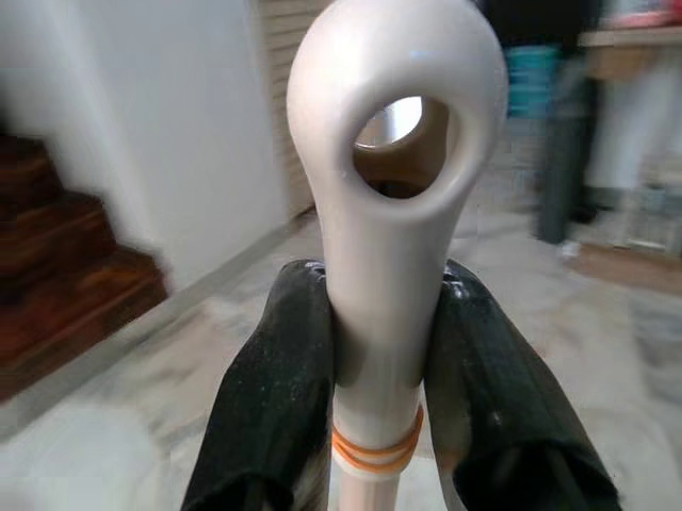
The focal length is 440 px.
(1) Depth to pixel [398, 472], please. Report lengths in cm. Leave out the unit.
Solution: 11.2
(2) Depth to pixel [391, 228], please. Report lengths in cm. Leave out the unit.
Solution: 6.4
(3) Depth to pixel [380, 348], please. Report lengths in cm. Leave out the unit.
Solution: 7.9
